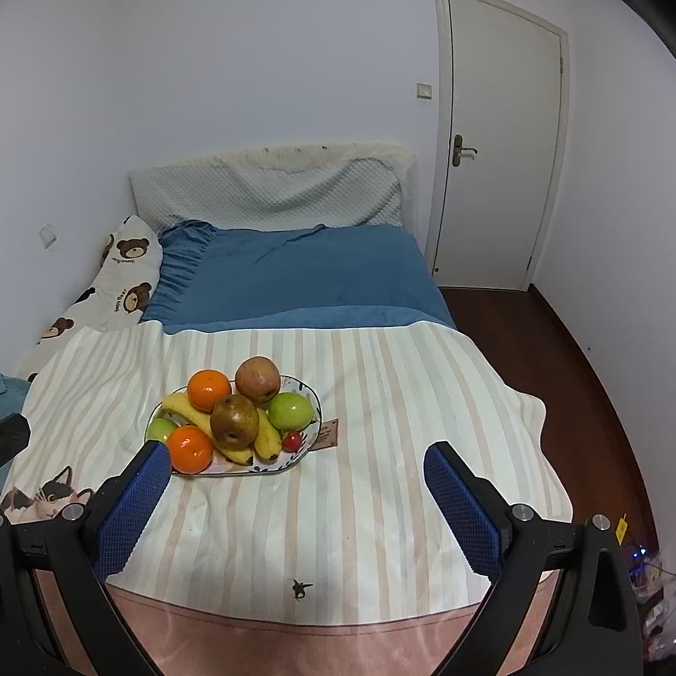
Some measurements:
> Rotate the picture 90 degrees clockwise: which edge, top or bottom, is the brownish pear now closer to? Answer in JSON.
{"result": "top"}
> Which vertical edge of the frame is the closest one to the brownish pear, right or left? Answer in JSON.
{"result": "left"}
